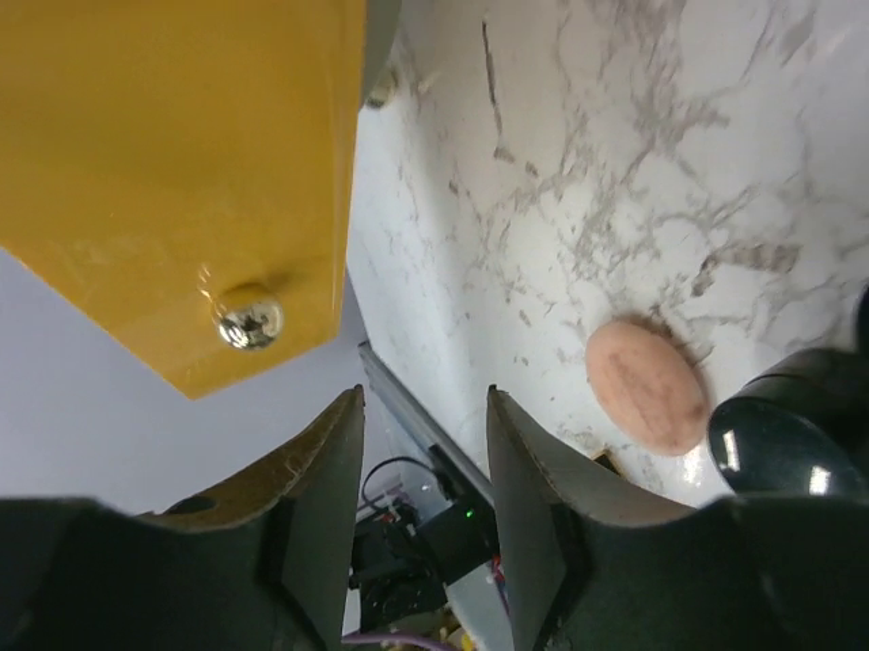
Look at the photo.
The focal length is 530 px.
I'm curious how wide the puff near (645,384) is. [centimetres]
About 6 centimetres
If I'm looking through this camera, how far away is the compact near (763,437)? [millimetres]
About 141 millimetres
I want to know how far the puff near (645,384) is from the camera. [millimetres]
About 208 millimetres
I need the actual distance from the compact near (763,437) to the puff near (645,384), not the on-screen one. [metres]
About 0.07 metres
